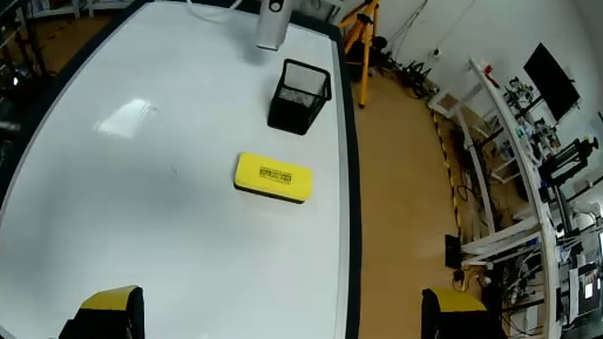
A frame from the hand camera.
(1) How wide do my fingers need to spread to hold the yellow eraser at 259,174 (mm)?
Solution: Roughly 54 mm
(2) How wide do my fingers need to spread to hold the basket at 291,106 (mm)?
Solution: Roughly 74 mm
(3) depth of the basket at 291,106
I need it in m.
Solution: Roughly 0.381 m
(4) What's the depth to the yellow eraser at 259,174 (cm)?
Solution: Roughly 34.2 cm
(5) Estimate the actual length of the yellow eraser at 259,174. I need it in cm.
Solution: Roughly 10.9 cm
